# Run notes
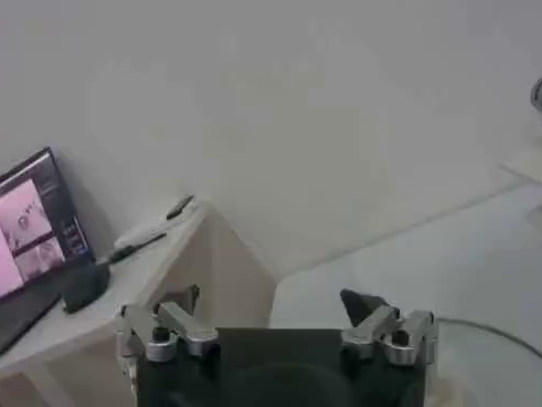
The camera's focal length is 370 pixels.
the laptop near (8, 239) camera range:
732 mm
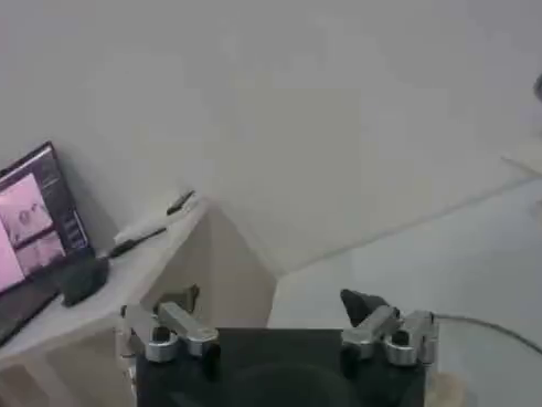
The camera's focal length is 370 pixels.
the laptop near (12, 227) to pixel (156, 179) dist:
331 mm
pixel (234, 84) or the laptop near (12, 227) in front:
pixel (234, 84)
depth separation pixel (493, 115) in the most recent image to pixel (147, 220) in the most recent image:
93 mm
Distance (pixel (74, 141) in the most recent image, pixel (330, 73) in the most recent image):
503 mm
